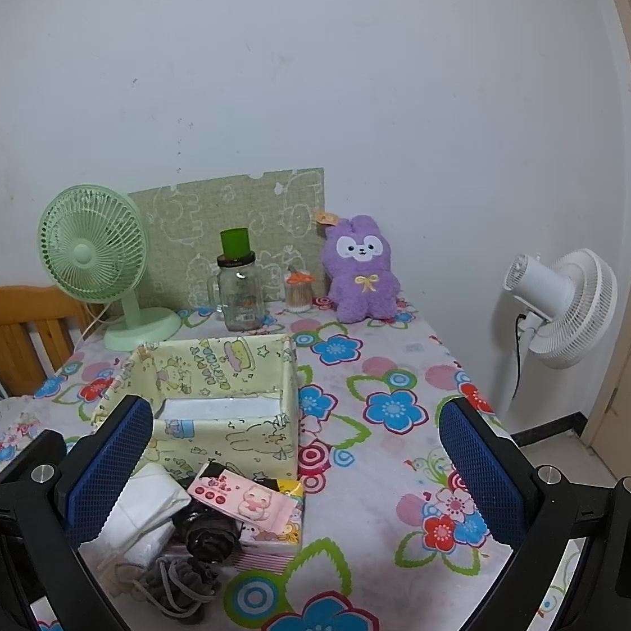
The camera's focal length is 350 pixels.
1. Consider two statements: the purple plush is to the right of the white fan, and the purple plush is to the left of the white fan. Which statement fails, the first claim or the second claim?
the first claim
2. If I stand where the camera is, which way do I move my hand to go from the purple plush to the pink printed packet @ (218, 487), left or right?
left
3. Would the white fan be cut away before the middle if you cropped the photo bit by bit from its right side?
yes
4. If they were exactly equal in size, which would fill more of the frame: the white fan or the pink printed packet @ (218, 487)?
the pink printed packet
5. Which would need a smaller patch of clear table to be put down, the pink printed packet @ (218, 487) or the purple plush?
the pink printed packet
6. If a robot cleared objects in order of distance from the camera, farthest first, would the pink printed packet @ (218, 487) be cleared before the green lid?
no
